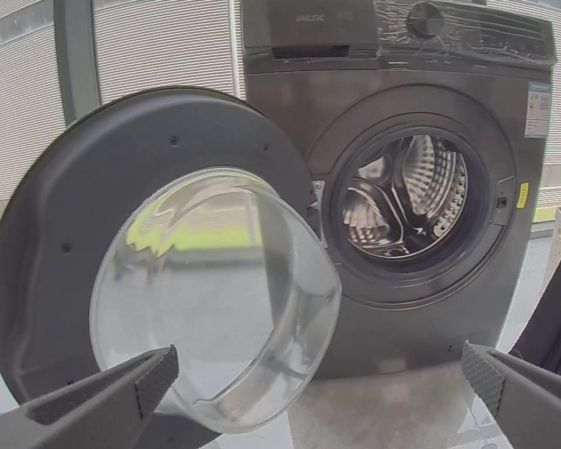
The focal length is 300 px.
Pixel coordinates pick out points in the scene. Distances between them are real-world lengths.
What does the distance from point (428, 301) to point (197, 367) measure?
1.636 feet

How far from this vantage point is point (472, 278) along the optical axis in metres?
0.58

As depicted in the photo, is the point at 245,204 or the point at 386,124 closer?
the point at 245,204

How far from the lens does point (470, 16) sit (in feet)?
1.24

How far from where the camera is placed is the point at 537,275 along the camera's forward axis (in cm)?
95.5

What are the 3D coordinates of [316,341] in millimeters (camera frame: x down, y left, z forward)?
(155, -46, 389)

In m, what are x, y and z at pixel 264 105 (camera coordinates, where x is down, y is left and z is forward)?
(-0.188, 0.028, 0.460)

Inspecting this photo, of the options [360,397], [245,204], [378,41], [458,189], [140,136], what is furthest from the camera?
[360,397]

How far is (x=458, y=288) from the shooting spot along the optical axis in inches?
23.43

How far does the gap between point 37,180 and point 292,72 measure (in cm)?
37.5

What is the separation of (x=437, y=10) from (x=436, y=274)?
504 mm

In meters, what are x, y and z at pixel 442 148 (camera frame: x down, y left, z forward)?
(-0.139, -0.300, 0.505)

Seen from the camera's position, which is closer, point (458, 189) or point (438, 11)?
point (438, 11)

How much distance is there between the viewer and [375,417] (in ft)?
2.03

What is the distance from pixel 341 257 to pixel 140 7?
113.9cm

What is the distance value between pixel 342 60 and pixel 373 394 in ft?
2.41

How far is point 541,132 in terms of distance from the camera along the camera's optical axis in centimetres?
44.6

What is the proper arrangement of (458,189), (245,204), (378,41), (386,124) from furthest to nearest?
(458,189), (386,124), (378,41), (245,204)

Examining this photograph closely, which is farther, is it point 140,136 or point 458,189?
point 458,189

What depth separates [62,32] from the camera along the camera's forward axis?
840 mm

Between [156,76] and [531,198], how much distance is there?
4.020 feet

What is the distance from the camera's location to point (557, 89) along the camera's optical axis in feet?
3.16

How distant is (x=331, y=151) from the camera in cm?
49.4
